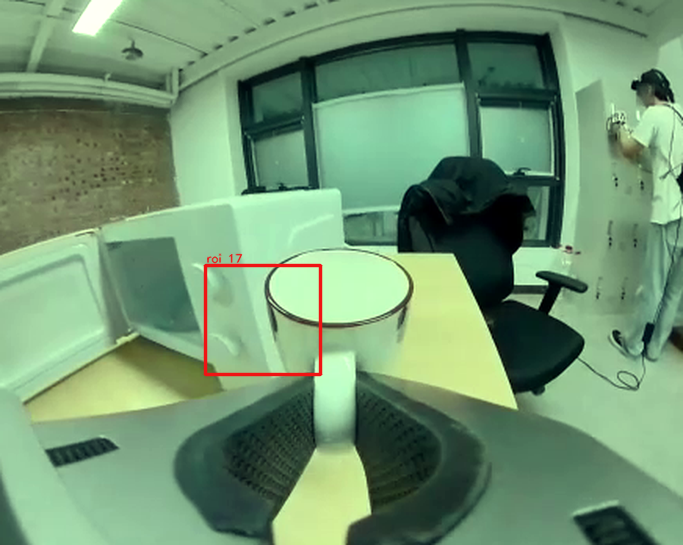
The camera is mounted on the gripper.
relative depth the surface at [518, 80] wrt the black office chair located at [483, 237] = 0.7 m
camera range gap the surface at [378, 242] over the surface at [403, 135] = 0.5 m
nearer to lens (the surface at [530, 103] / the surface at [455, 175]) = the surface at [455, 175]
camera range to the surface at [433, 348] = 0.4 m
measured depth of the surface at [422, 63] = 1.9 m
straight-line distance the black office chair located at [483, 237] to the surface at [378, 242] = 1.8 m
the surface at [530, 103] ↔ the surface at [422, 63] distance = 1.2 m
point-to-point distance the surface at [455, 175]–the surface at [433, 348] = 0.8 m
